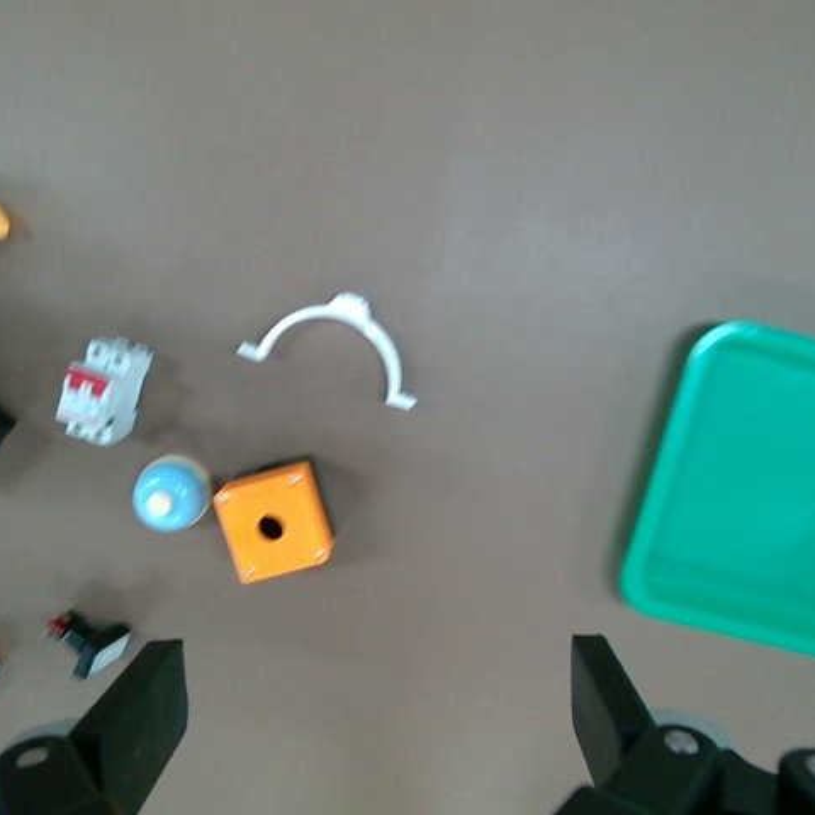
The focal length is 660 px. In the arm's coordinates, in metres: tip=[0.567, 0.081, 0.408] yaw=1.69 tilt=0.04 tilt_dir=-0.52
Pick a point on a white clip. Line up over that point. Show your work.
White clip: pixel (347, 309)
Spot straight below the gripper: (415, 409)
Error right in the image ≈ -0.054 m
Error up in the image ≈ 0.087 m
Image right, in the arm's axes = (cos(yaw), sin(yaw)) = (cos(1.69), sin(1.69)) = (-0.119, 0.993)
Image up, in the arm's axes = (-sin(yaw), cos(yaw)) = (-0.993, -0.119)
Move = error right × image right + error up × image up = -0.054 × (-0.119, 0.993) + 0.087 × (-0.993, -0.119) = (-0.080, -0.064) m
Target = tip + move = (0.567, 0.081) + (-0.080, -0.064) = (0.487, 0.017) m
Length of the move = √((-0.080)² + (-0.064)²) = 0.102 m
Lined up before moving (within 0.02 m)? 0.102 ≥ 0.02, so no
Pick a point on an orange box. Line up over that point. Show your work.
Orange box: pixel (272, 513)
Spot straight below the gripper: (415, 409)
Error right in the image ≈ -0.112 m
Error up in the image ≈ -0.072 m
Image right, in the arm's axes = (cos(yaw), sin(yaw)) = (cos(1.69), sin(1.69)) = (-0.119, 0.993)
Image up, in the arm's axes = (-sin(yaw), cos(yaw)) = (-0.993, -0.119)
Move = error right × image right + error up × image up = -0.112 × (-0.119, 0.993) + (-0.072) × (-0.993, -0.119) = (0.085, -0.103) m
Target = tip + move = (0.567, 0.081) + (0.085, -0.103) = (0.652, -0.022) m
Length of the move = √(0.085² + (-0.103)²) = 0.134 m
Lined up before moving (within 0.02 m)? 0.134 ≥ 0.02, so no
